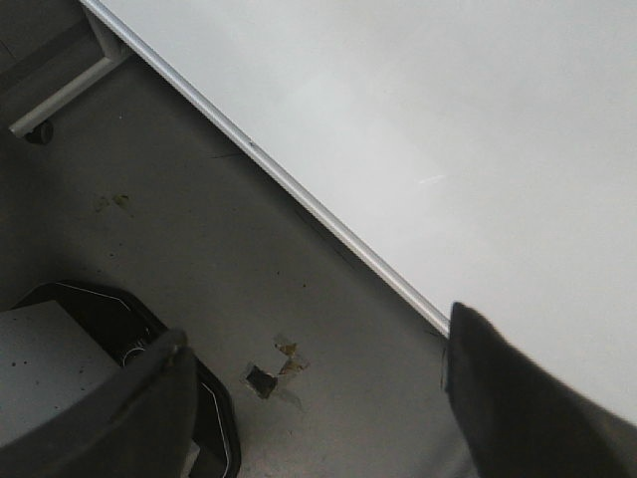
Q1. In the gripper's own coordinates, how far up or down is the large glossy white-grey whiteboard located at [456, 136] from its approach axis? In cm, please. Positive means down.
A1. -0.3

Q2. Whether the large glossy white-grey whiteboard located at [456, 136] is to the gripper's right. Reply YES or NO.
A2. YES

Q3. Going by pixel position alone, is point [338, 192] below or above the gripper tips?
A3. above

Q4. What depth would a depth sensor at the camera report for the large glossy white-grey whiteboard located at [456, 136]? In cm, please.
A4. 38.0

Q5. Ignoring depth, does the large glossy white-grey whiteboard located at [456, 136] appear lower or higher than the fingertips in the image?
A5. higher

